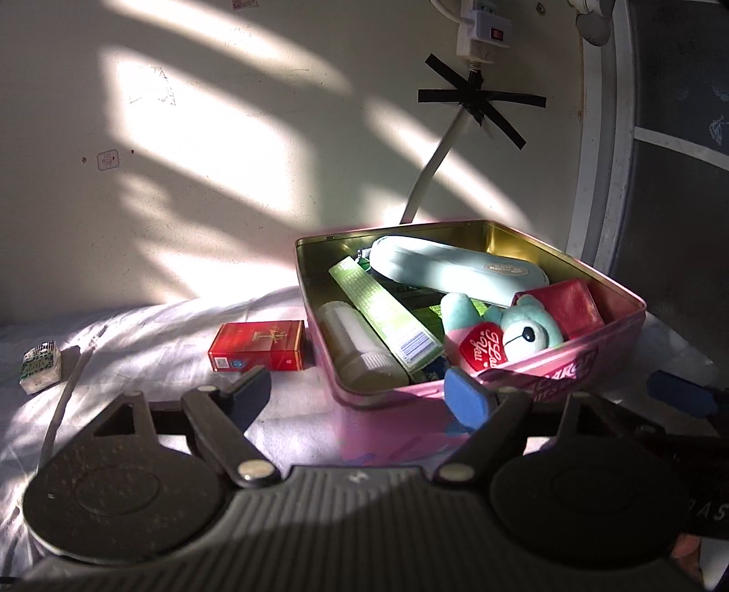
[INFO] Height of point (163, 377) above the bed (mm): 0
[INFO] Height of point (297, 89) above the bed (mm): 264
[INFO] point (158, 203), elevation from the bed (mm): 143
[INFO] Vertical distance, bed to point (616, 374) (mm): 0
